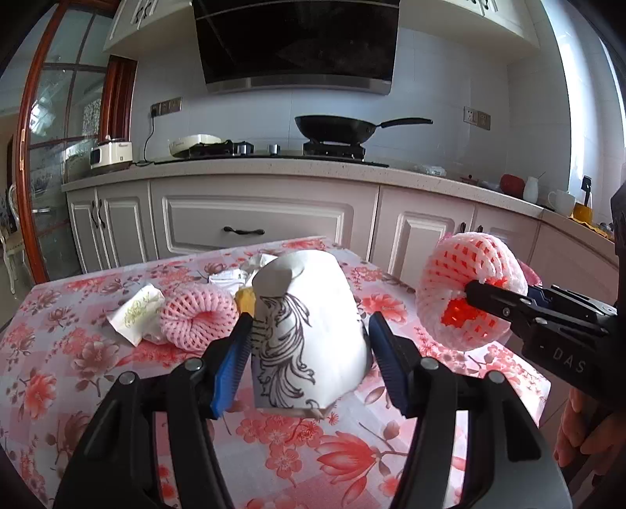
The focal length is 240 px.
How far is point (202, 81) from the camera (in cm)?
99.1
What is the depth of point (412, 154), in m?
1.041
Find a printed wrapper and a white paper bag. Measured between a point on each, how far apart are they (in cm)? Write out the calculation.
Printed wrapper: pixel (135, 313), depth: about 24.9 cm
White paper bag: pixel (313, 325), depth: about 8.7 cm
Gap across the image: about 23.8 cm
Depth gap = 24.9 - 8.7 = 16.2 cm
Straight-line distance = sqrt(gap across the image^2 + depth gap^2) = sqrt(23.8^2 + 16.2^2) = 28.8 cm
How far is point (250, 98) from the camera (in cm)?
102.2
